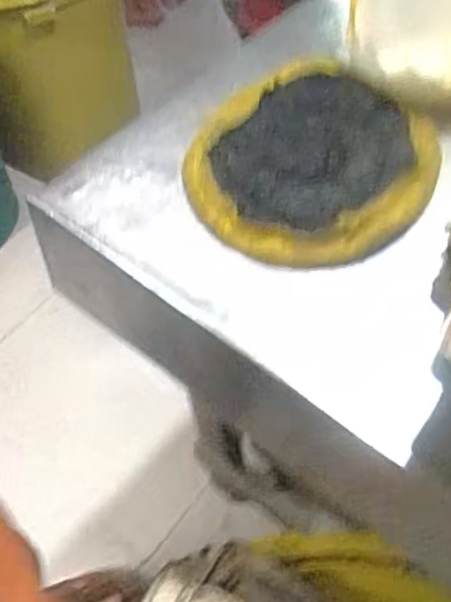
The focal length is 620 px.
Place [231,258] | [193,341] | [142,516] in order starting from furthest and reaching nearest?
1. [142,516]
2. [231,258]
3. [193,341]

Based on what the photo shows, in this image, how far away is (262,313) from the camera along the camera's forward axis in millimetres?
503

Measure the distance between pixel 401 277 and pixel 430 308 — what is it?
0.115 feet

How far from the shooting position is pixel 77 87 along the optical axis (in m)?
1.572

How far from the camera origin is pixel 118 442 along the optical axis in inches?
50.25

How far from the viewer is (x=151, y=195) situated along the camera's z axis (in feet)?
1.637

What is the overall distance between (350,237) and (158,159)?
0.601ft

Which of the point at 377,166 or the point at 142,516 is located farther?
the point at 142,516

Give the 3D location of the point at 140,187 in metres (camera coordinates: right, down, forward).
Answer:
(-0.069, -0.093, 0.507)

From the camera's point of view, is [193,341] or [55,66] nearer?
[193,341]

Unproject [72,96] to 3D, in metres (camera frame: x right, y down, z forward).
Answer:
(-0.391, -0.524, 1.586)

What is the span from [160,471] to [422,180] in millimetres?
897

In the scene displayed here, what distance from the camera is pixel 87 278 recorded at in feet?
1.610

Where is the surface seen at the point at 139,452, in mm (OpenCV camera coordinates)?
(-172, 306, 1249)

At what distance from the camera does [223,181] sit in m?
0.479

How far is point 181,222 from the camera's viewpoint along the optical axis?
1.583 feet

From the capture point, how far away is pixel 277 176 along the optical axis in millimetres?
473

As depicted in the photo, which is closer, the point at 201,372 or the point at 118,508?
the point at 201,372

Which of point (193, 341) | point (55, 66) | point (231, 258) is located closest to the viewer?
point (193, 341)

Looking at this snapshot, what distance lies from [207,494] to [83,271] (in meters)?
0.777

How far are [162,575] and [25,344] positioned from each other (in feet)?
3.185

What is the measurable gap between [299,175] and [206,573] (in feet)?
1.187

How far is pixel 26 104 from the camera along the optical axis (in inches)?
61.45
